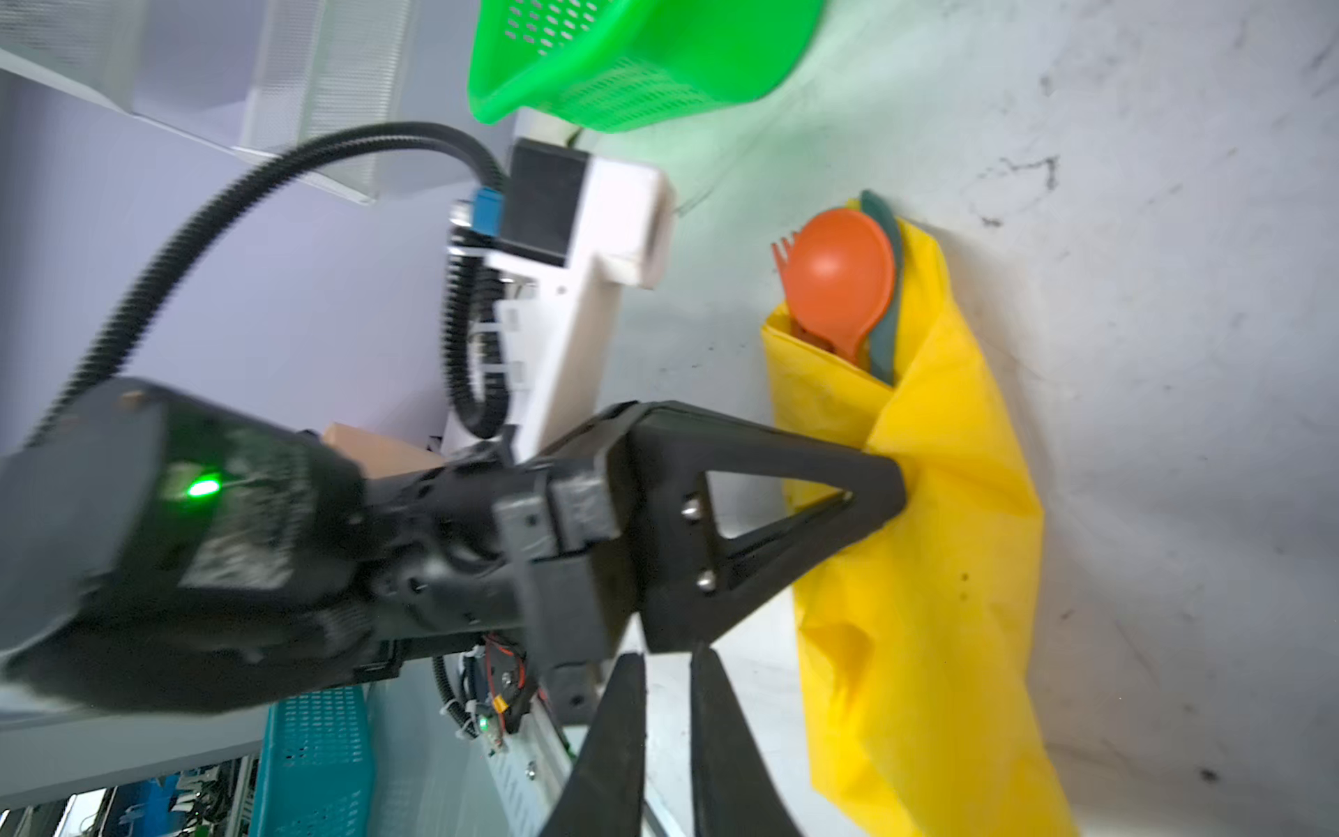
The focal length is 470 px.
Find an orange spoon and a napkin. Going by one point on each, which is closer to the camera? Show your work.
Orange spoon: at (841, 276), depth ≈ 16.5 cm
Napkin: at (942, 579), depth ≈ 12.2 cm
Compare the depths: 12.2 < 16.5
Answer: napkin
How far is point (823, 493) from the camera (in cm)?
15.7
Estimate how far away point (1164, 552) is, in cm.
11.1
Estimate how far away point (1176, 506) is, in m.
0.110
